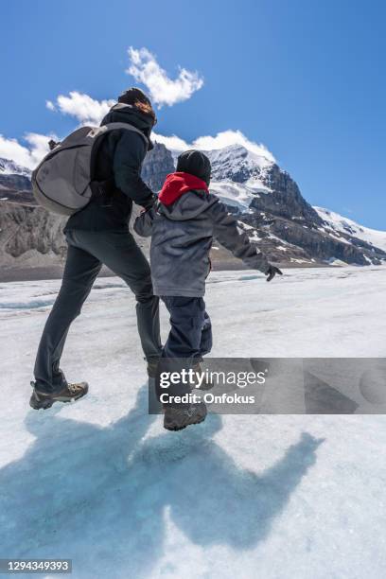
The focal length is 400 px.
Report the point-to-point distance between the woman at (104, 247) and the child at (189, 264). (Unit: metres) Answer in JSON.
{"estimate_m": 0.42}

How far from the camera would you say the woman is in metres? Answer in JSON.
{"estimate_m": 1.84}

Estimate the distance that separates the hiking boot at (57, 395) and the black hat at (195, 165). (Unit: metres) Answer in JSON.
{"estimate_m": 1.26}

Is the gray backpack in excess of 1 m from the lens? Answer in JSON.
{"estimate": true}

please estimate depth for the black hat at (195, 165)
(Unit: metres) Answer in JSON.
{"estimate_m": 1.85}

Identify whichever of pixel (323, 468) and the hiking boot at (57, 395) lies farther from the camera. Answer in JSON.
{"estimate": "hiking boot at (57, 395)"}

How far is pixel (187, 166) to the gray backpack at (71, 169) in metres? Answer in JSON.
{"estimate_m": 0.53}

what is distance of pixel (187, 166) to the camera
(Unit: metres) Answer in JSON.
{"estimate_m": 1.85}

